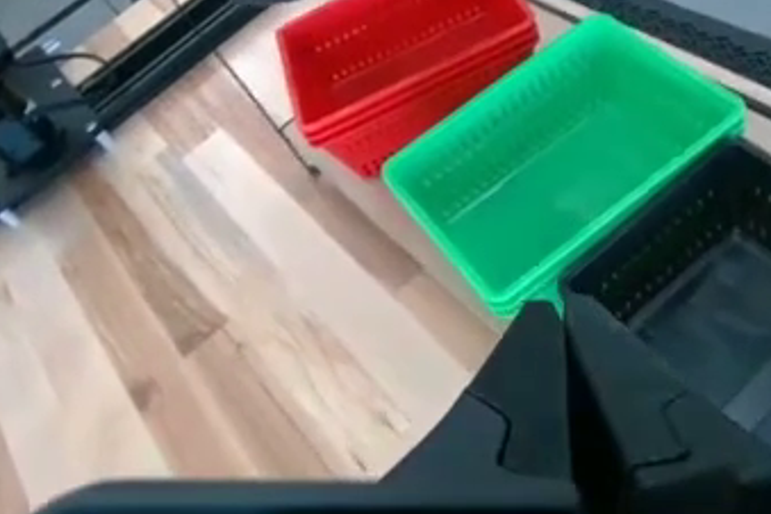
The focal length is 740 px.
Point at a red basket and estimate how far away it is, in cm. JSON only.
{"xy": [428, 30], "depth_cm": 51.7}
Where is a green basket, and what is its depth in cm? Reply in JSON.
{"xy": [519, 180], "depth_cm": 45.1}
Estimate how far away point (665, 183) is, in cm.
34.1
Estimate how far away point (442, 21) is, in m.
0.517
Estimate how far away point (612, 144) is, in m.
0.443
